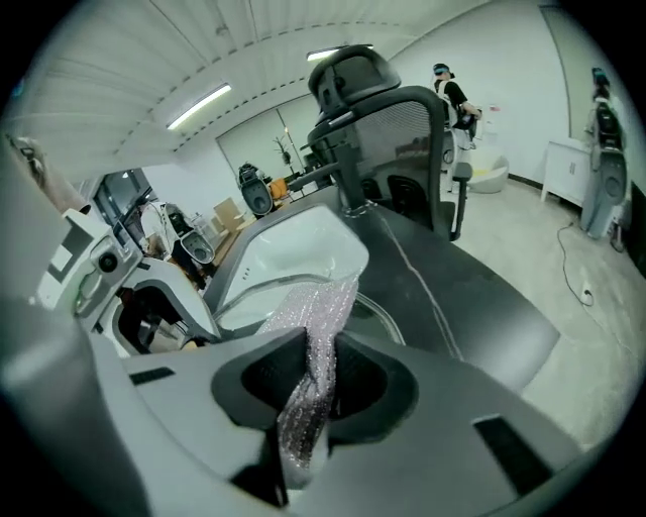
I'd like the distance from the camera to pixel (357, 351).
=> 2.9 in
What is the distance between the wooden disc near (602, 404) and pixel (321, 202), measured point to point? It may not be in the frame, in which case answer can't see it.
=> can't see it
